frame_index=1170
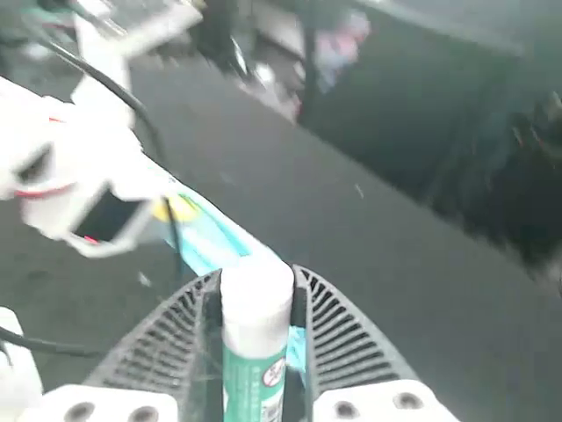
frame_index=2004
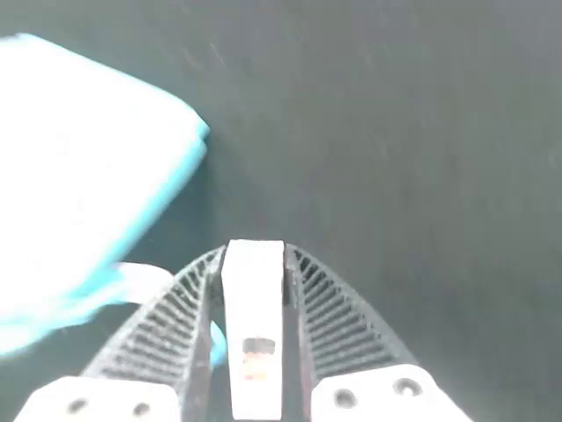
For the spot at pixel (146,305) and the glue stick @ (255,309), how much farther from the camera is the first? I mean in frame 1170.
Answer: 258 millimeters
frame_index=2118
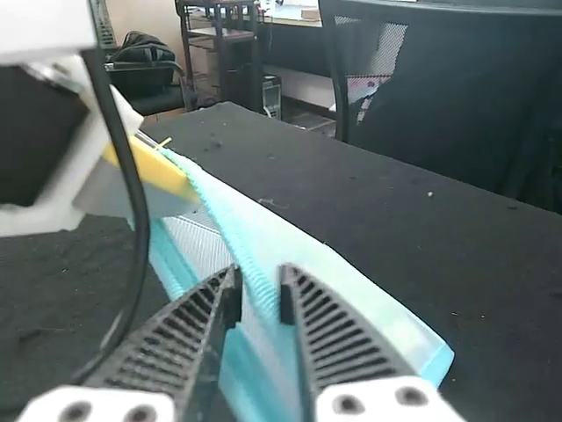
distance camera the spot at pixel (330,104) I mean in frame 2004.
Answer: 312 millimeters
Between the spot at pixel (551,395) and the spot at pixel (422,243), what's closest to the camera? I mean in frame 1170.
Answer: the spot at pixel (551,395)
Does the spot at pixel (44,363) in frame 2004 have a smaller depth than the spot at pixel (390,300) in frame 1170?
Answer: yep
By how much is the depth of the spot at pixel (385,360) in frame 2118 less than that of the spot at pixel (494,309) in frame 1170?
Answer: 331 millimeters
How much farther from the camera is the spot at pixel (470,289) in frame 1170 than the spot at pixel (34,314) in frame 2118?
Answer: 116 millimeters
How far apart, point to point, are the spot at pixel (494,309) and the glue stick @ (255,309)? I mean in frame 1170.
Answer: 396 millimeters
